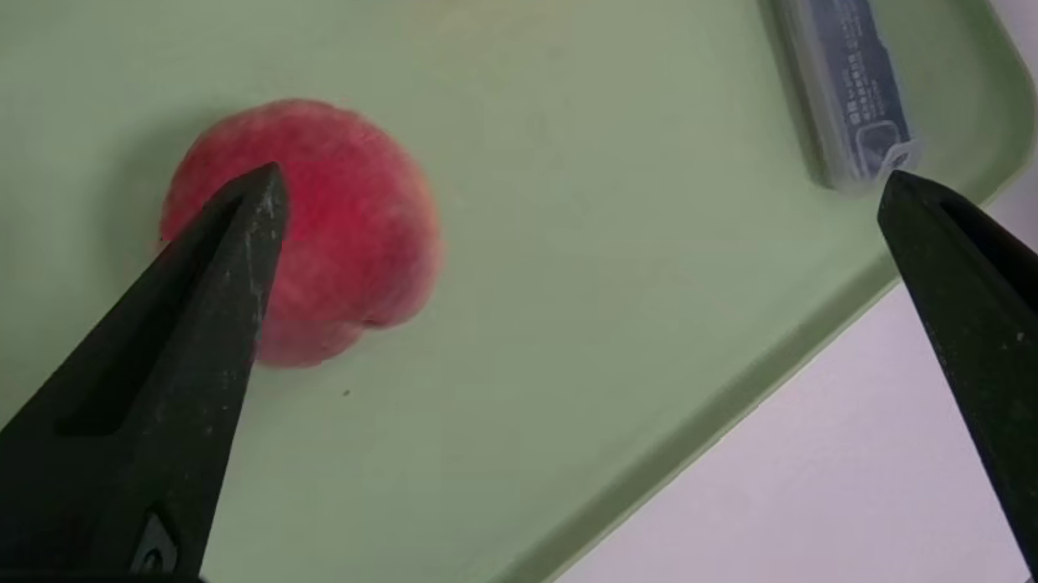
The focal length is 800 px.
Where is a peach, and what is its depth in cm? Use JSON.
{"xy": [363, 246], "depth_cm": 18.9}
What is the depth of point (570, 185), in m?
0.277
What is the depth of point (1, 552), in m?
0.063
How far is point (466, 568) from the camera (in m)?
0.258
